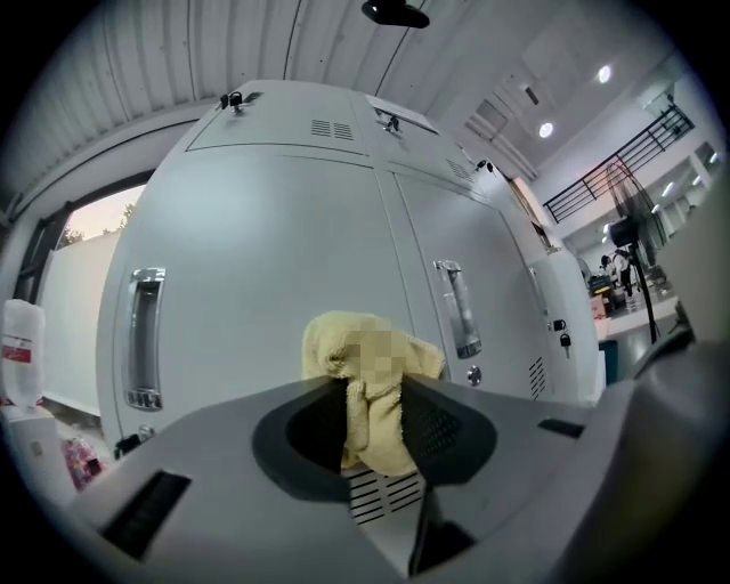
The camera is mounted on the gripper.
- What's the camera depth reading for the spot at pixel <298, 297> (cm)?
- 12 centimetres.
- i need the depth for the spot at pixel <427, 226>
(Unit: cm)
- 20 centimetres.
- How far is the spot at pixel <341, 298> from where the picture was taken (cm)?
- 13 centimetres.
- Estimate the camera's range to the spot at pixel <290, 313>. (Unit: cm)
- 12 centimetres.
- Distance, the spot at pixel <285, 340> to the yellow cloth @ <381, 439> (cm)?
- 10 centimetres.
- Compute the norm of the vector from the spot at pixel <471, 378> to the spot at pixel <290, 313>. (Unit: cm)
- 18 centimetres.
